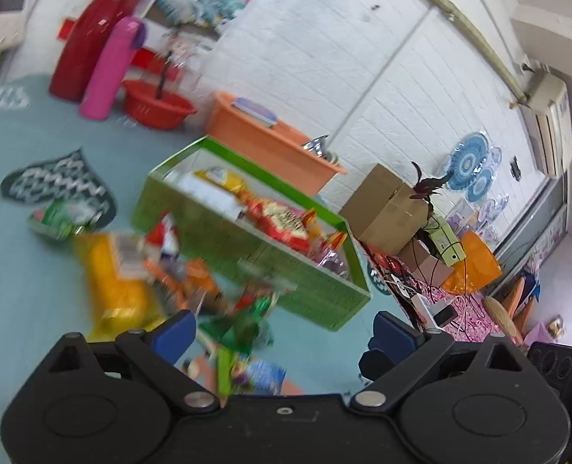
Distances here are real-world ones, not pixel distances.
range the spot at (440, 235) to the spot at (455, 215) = 402 mm.
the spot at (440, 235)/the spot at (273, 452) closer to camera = The spot at (273, 452).
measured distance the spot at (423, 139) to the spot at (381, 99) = 264 mm.
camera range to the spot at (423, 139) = 941 mm.
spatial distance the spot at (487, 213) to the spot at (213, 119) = 1601 mm.
